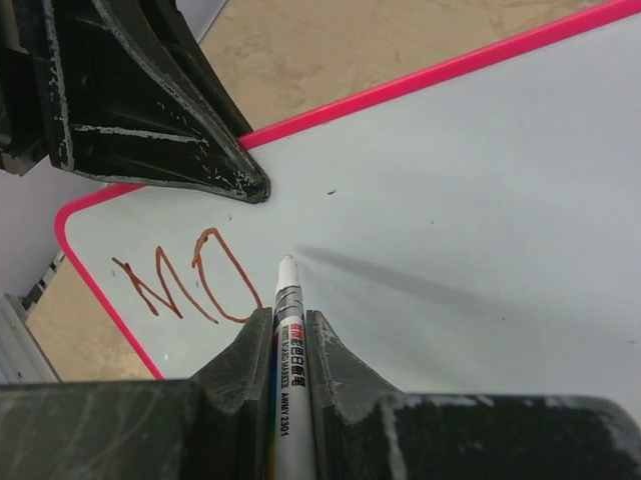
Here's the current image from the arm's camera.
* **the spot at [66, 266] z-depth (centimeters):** 57
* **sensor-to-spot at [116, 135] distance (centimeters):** 17
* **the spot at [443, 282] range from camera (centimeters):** 19
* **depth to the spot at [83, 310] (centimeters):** 53
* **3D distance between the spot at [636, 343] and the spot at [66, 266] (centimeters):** 61
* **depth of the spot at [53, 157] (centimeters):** 17
